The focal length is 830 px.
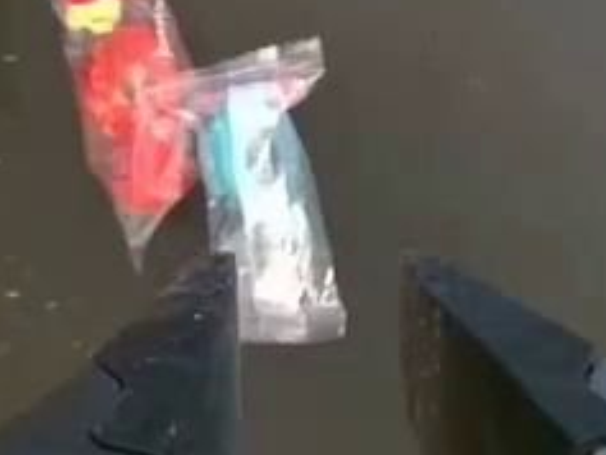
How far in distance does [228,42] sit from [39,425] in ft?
0.503

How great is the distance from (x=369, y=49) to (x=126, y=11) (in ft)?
0.195

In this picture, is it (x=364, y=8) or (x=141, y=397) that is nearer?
(x=141, y=397)

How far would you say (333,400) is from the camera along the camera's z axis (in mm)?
213

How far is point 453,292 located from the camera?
92mm

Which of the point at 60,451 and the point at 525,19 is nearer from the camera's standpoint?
the point at 60,451

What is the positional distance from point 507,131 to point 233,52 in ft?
0.228

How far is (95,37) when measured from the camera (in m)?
0.193

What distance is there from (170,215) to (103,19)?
0.169 ft

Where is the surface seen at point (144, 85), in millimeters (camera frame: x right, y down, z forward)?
(-38, -34, 194)

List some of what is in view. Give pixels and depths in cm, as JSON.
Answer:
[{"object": "blue-and-white packet", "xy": [267, 195], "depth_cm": 20.0}, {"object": "red packet", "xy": [121, 90], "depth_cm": 19.5}]

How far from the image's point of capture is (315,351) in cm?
21.2

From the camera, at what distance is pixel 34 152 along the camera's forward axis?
0.684 feet

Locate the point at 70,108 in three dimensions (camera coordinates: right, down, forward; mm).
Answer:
(-60, -31, 207)

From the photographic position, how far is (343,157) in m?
0.206

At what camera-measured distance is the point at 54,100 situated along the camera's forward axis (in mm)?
207

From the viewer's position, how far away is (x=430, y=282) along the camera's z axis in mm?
94
